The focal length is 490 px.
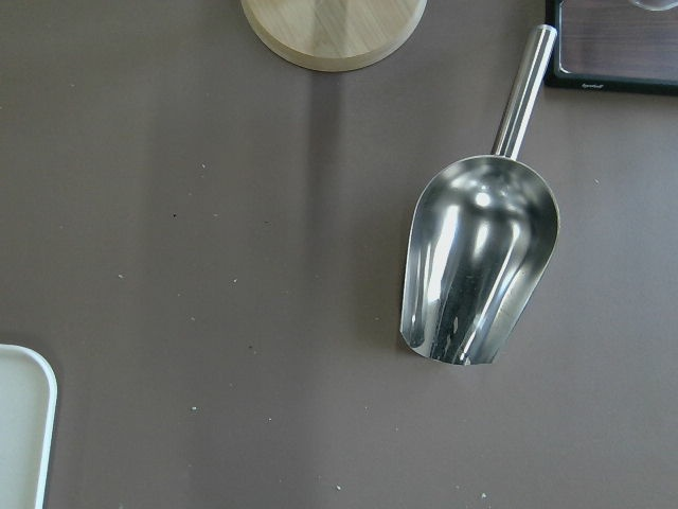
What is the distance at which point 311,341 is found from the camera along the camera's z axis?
0.361 m

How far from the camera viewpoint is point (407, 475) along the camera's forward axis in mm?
350

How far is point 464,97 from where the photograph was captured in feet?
1.261

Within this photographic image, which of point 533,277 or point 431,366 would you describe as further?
point 431,366

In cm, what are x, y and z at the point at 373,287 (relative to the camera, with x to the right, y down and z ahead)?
(2.5, 2.6, 36.6)

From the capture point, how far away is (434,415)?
13.96 inches

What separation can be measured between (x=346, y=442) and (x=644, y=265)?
0.258 meters

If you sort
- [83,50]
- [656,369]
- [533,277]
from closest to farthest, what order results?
[533,277] < [656,369] < [83,50]

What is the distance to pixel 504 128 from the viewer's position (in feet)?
1.086

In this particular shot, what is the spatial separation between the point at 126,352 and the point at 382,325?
19.0cm

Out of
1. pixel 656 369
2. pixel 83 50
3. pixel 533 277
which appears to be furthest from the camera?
pixel 83 50

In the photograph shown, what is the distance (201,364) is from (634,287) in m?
0.326

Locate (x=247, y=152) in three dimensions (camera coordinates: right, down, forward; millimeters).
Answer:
(-72, -78, 380)

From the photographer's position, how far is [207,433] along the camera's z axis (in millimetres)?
354

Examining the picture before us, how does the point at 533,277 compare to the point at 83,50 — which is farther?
the point at 83,50

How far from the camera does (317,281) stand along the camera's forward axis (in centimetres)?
36.7

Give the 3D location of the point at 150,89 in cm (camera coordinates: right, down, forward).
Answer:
(-14.9, -12.9, 38.6)

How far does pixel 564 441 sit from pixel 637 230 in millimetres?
167

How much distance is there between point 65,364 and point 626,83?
472 mm

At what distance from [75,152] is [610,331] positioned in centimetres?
42.8

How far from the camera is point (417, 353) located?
36.0cm

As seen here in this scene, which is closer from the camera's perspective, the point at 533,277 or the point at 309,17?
the point at 533,277

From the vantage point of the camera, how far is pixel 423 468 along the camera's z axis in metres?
0.350
